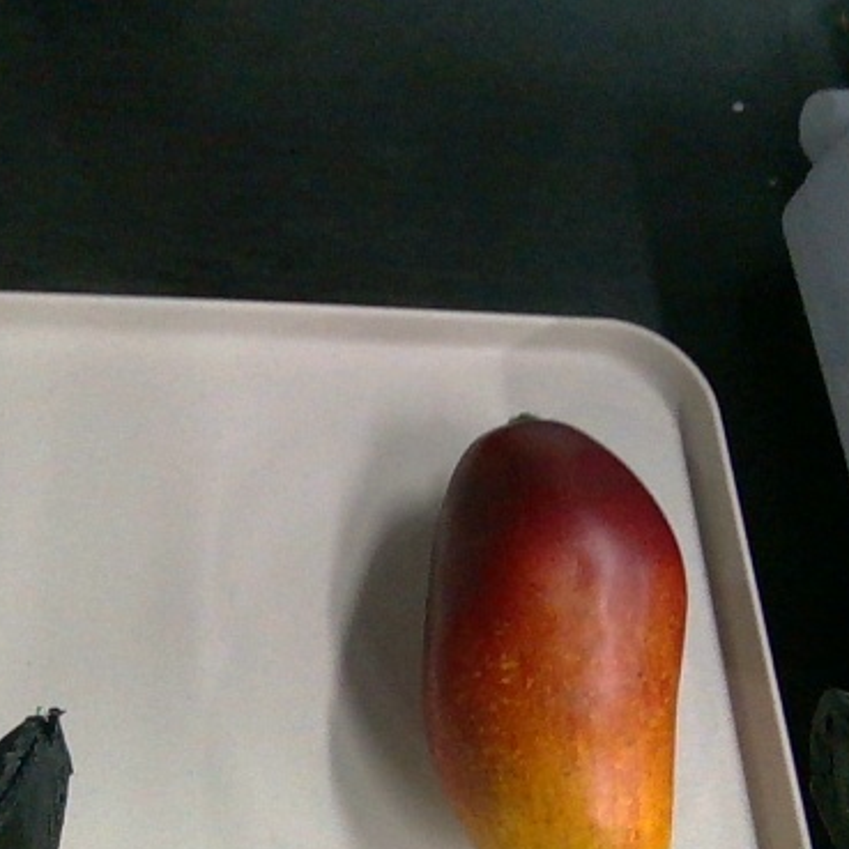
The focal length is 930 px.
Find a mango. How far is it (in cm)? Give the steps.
Pixel: (557, 592)
Edges: (424, 656), (679, 674)
Size in pixels = √((679 − 424)² + (674 − 656)²) = 256 px
True size ≈ 5.7 cm
Distance from the camera = focal length × true size ÷ size in pixels = 930 × 5.7 ÷ 256 = 20.7 cm
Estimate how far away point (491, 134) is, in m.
0.345
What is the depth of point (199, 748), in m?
0.242
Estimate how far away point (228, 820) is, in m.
0.235
